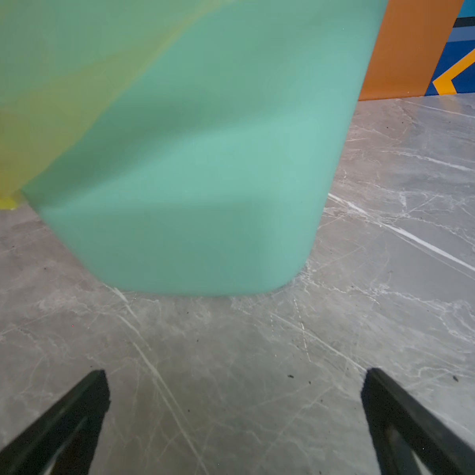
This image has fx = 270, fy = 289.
**Question:** to get to the mint-green bin at (x=194, y=184), which way does the gripper go and how far on each axis
**Answer:** 0.016 m to the left, 0.055 m up and 0.047 m forward in the hand's frame.

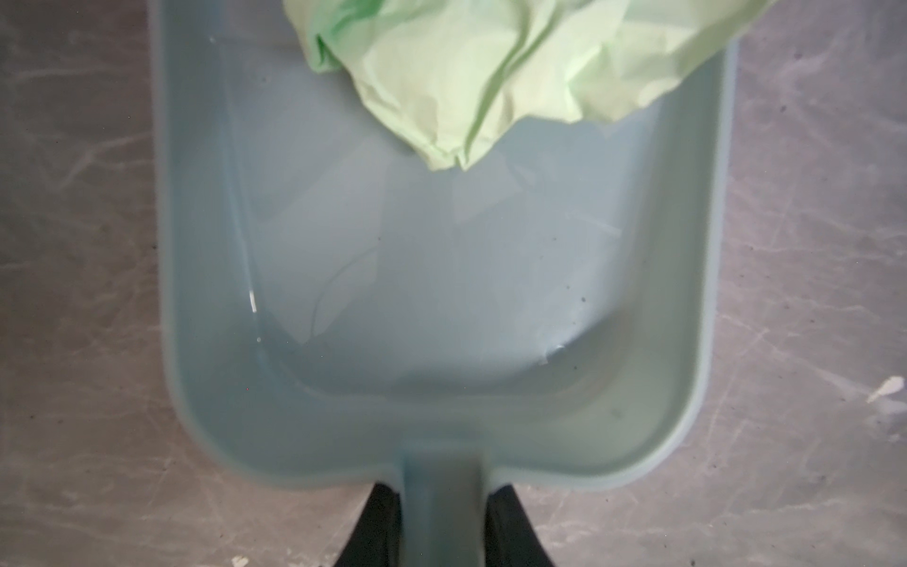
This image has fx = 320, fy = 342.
**Question:** to get to the pale blue dustpan at (x=442, y=294), which way does the gripper go and how far on each axis
**Answer:** 0.001 m to the right, 0.041 m up and 0.021 m forward in the hand's frame.

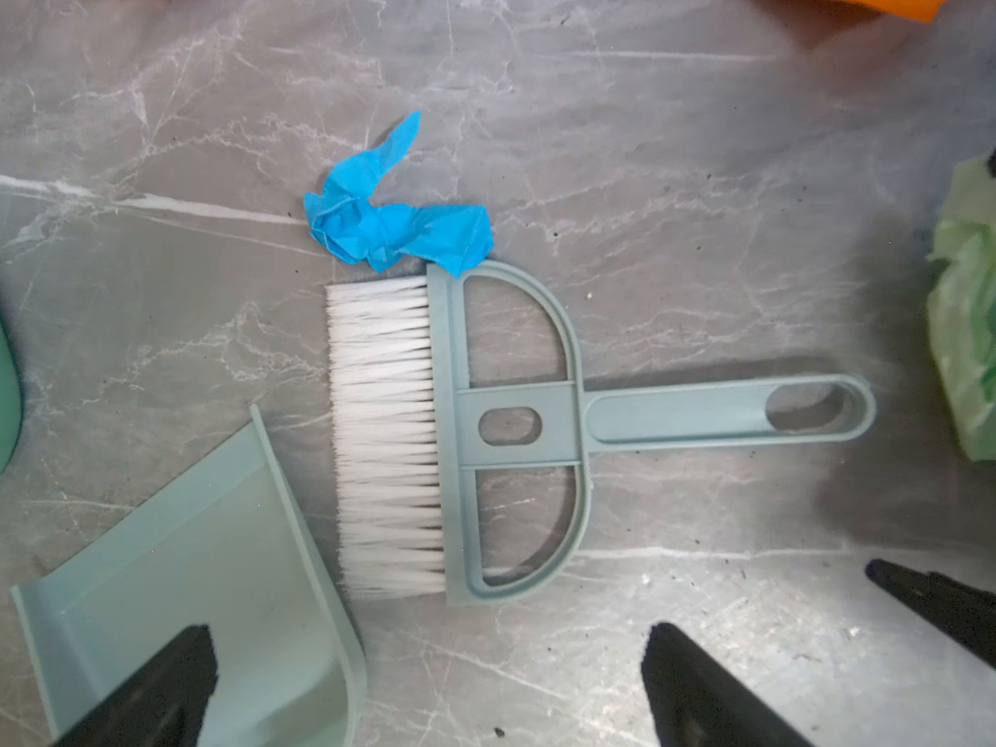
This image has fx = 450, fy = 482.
**Question:** to get to the brush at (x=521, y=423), which way does the gripper go and how far on each axis
**Answer:** 0.033 m to the right, 0.009 m up and 0.073 m forward in the hand's frame.

